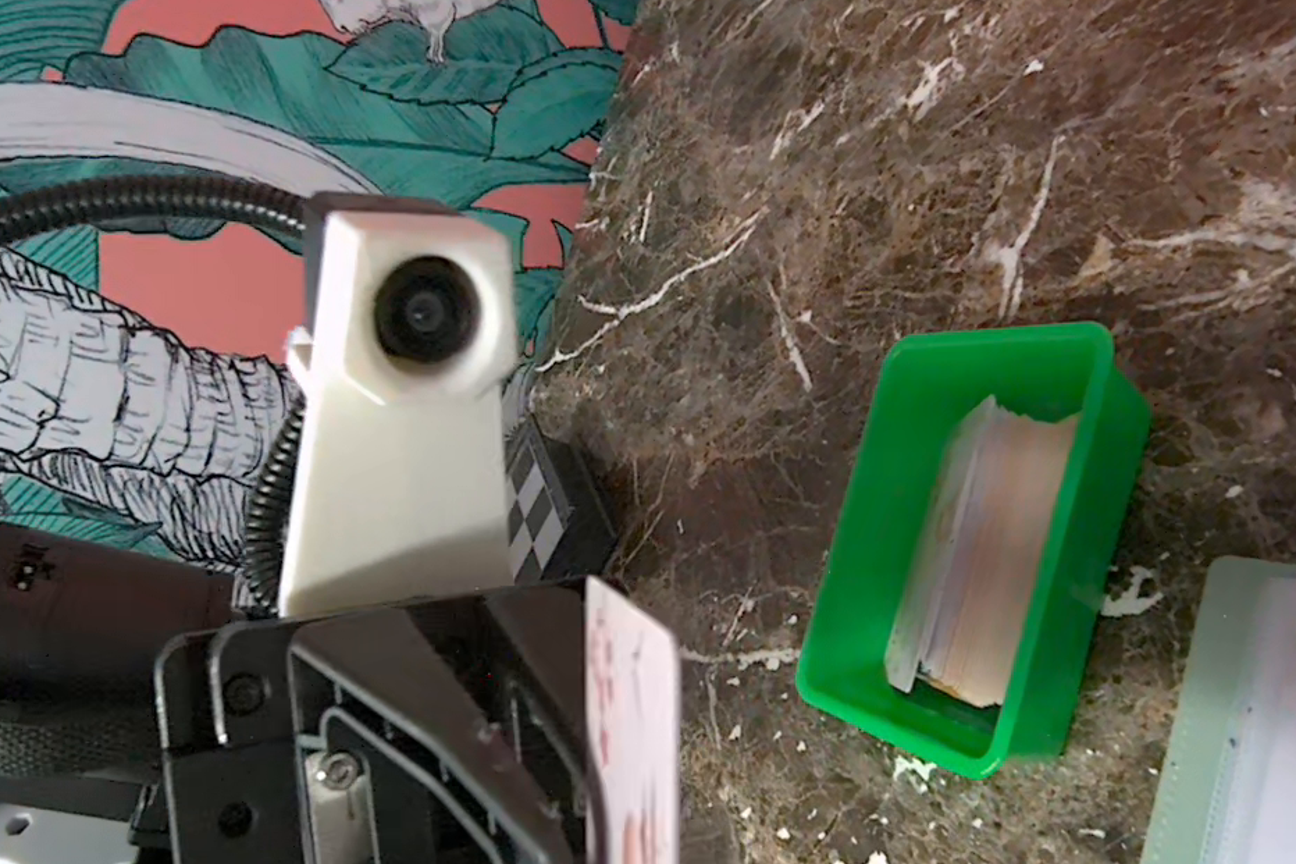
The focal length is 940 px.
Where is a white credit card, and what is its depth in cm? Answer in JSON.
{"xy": [645, 738], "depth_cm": 10.0}
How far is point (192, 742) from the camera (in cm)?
18.5
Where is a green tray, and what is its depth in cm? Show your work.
Position in the image: (1053, 377)
Edge pixels: (917, 755), (1036, 328)
Size in the image = √((1036 - 917)² + (755 - 328)²) = 443 px
Actual size ≈ 13.3 cm
Distance = focal length × actual size / size in the image = 940 × 13.3 / 443 = 28.2 cm
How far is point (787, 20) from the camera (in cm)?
57.9
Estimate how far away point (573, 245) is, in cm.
78.6
